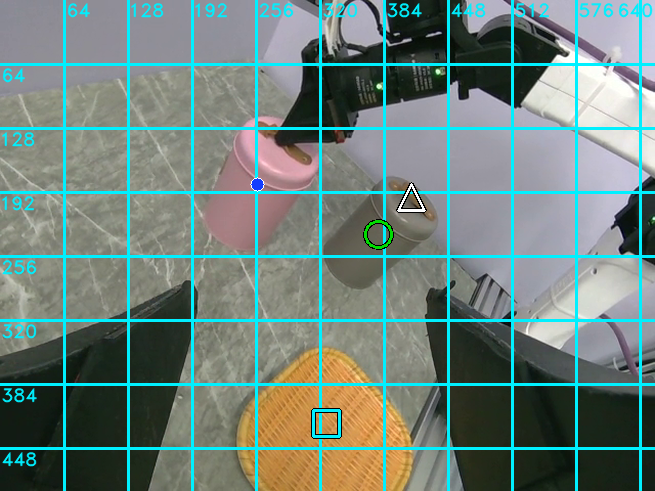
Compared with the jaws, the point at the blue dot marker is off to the left.
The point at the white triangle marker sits 442 mm from the gripper's fingertips.
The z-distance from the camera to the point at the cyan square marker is 486 mm.
